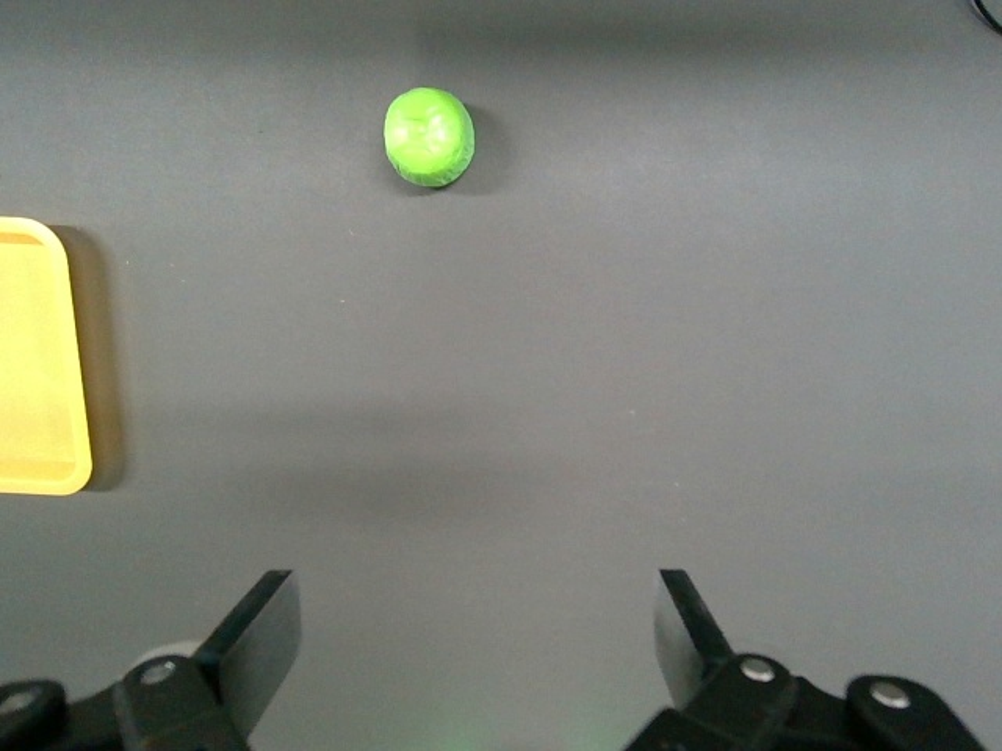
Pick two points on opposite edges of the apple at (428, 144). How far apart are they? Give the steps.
Physical span: about 7.4 cm
Edges: (428, 88), (428, 186)
Apparent span = 186 - 88 = 98 px
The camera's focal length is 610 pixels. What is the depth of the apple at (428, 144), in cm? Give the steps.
Depth = focal length * physical span / apparent span = 610 * 7.4 / 98 = 46.1 cm
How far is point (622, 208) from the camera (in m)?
0.536
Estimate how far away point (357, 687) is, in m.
0.656
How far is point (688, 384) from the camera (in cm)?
56.8
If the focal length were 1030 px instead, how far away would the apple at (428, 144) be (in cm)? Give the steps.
Depth = focal length * physical span / apparent span = 1030 * 7.4 / 98 = 77.8 cm
